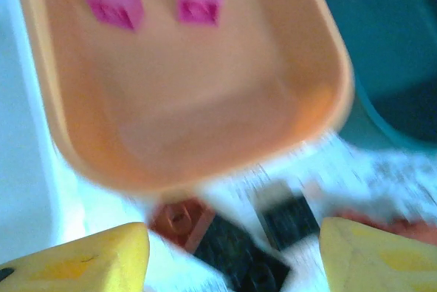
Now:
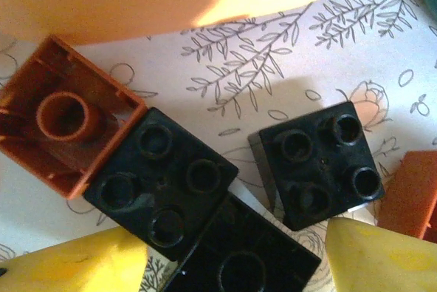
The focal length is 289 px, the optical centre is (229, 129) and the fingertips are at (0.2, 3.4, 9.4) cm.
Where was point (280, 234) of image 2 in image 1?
[272, 257]
